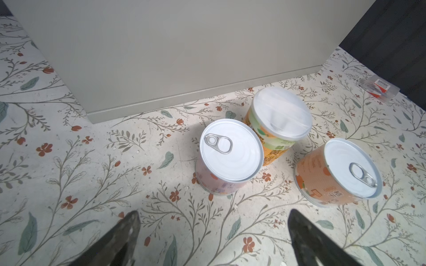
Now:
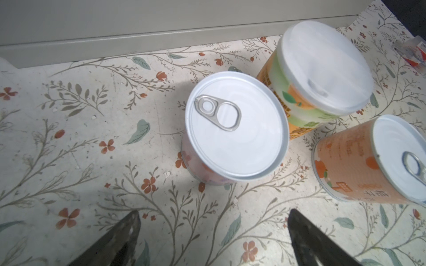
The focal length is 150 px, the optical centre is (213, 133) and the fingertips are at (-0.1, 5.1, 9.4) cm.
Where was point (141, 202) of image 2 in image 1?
[169, 207]
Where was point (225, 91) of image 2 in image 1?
[222, 130]
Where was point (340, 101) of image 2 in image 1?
[291, 132]
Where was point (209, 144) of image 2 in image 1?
[214, 162]
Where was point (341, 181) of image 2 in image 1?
[313, 188]
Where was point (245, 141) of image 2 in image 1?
[236, 159]
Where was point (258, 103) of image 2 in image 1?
[243, 136]
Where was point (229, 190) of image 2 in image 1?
[231, 199]
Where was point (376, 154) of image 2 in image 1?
[327, 165]
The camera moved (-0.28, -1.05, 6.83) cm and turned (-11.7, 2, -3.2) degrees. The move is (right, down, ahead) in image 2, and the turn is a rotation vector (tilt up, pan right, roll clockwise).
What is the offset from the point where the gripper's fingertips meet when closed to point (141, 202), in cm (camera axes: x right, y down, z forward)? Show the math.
Same point in image 1: (169, 207)
Lens distortion: small
Corrected for the turn = (169, 207) rotated by (11.7, -2, 3.2) degrees = (164, 170)
Shift in y = 170 - 202 = -32 px
Pixels from centre = 170 - 133 = 37 px
Depth = (focal length * move down - pixels from centre * move ahead) / shift = (150 * (-1.05) - 37 * 6.83) / (-32) = (-157.5 - 252.71) / (-32) = -410.21 / (-32) = 12.8 cm
Right of the camera: about -6.2 cm
Down from the camera: about 5.5 cm
Offset = (right, down, depth) - fingertips = (-6.2, 5.5, 12.8) - (-0.1, 5.1, 9.4) = (-6.1, 0.4, 3.4) cm
Between the fingers? no
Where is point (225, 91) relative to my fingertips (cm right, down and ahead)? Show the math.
Same point in image 1: (222, 130)
Lens distortion: small
Corrected for the turn = (222, 130) rotated by (11.7, -2, 3.2) degrees = (218, 99)
Shift in y = 99 - 91 = 8 px, too small to triangulate
Depth: about 10.9 cm
Right of the camera: about 0.9 cm
Down from the camera: about -2.9 cm
Offset = (right, down, depth) - fingertips = (0.9, -2.9, 10.9) - (-0.1, 5.1, 9.4) = (1.0, -8.0, 1.5) cm
Between the fingers? no
